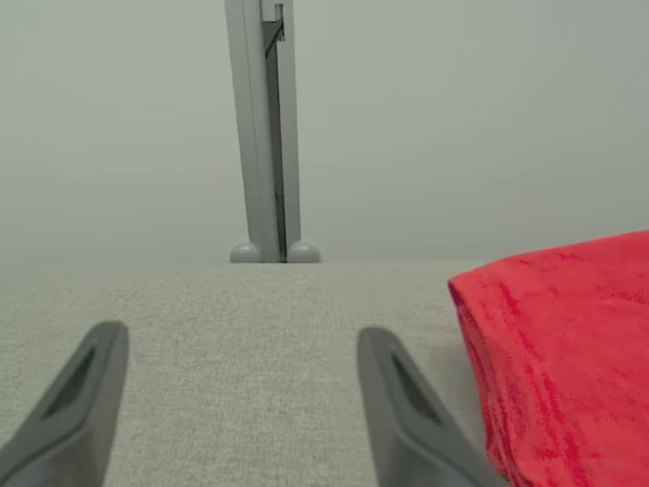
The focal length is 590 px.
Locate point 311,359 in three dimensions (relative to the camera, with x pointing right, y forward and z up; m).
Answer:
(-0.007, 0.293, -0.058)

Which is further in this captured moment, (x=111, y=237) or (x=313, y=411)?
(x=111, y=237)

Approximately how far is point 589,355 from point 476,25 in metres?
0.461

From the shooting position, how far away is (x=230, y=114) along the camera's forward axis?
653mm

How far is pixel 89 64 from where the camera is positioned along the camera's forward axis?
632 mm

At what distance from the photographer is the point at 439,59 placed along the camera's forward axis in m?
0.623

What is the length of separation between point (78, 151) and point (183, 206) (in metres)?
0.137

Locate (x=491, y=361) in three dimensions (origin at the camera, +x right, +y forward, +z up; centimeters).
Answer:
(6.2, 22.5, -4.5)

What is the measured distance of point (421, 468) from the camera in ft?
0.248

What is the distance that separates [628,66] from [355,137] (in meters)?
0.266

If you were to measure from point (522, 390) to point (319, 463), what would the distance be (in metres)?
0.081

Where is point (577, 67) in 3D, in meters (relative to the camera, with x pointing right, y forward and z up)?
(0.243, 0.620, 0.168)

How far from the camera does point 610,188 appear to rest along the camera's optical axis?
66.7 centimetres

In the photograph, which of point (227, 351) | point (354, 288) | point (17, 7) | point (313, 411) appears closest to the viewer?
point (313, 411)

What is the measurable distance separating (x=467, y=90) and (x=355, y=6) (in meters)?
0.140

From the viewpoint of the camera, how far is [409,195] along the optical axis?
685 millimetres

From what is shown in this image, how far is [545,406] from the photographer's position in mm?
214

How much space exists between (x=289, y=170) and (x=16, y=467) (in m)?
0.624

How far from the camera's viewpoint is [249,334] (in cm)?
31.6

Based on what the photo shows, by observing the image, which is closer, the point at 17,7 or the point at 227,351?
the point at 227,351

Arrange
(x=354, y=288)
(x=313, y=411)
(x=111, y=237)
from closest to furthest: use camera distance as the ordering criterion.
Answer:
(x=313, y=411) < (x=354, y=288) < (x=111, y=237)

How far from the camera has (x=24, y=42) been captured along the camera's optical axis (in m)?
0.623

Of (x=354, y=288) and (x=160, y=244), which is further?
(x=160, y=244)
